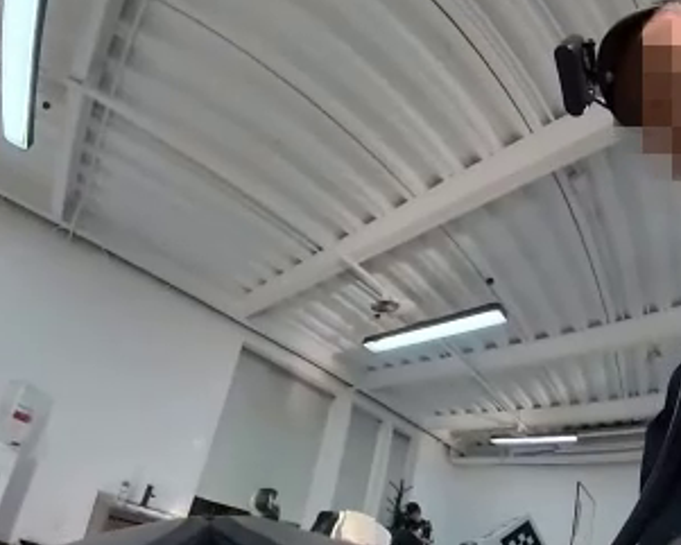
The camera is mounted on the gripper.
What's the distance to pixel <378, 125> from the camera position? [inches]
74.7 inches
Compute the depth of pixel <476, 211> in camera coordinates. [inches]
89.3 inches
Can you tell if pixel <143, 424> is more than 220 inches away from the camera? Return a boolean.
False
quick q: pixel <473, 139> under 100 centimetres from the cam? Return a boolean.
False
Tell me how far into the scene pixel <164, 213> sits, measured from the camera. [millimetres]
2522 millimetres
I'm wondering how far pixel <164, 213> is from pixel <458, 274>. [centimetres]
232.1 centimetres
